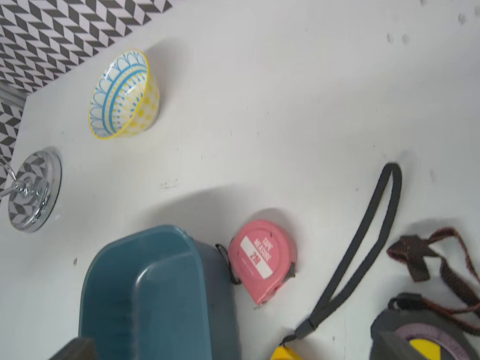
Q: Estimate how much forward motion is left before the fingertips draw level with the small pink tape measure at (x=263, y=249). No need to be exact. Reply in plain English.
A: Only counting the approach direction, the small pink tape measure at (x=263, y=249) is forward of the fingertip plane by 14 cm.
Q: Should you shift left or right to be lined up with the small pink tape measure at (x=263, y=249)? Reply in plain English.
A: To reach the small pink tape measure at (x=263, y=249), the hand has to go right.
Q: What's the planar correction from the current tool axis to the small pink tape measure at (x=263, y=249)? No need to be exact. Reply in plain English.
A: The alignment correction needed for the small pink tape measure at (x=263, y=249) in the tool frame is 4 cm to the right and 8 cm down.
